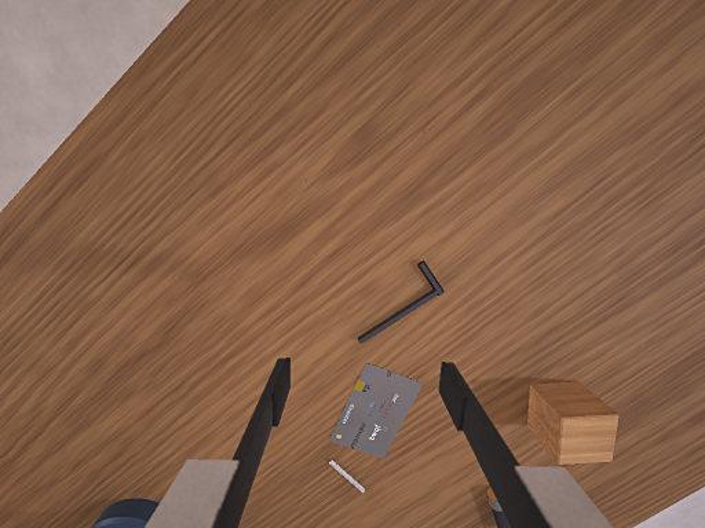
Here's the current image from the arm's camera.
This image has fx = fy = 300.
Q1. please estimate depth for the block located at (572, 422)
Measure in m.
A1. 0.221 metres.

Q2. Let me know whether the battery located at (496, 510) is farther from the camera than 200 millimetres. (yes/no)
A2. Yes.

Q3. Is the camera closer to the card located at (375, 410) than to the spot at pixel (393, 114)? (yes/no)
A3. No.

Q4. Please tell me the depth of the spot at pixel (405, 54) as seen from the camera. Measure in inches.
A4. 8.1 inches.

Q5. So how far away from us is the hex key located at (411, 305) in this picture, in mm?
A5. 240 millimetres.

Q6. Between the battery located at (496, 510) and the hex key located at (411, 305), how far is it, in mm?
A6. 216 millimetres.

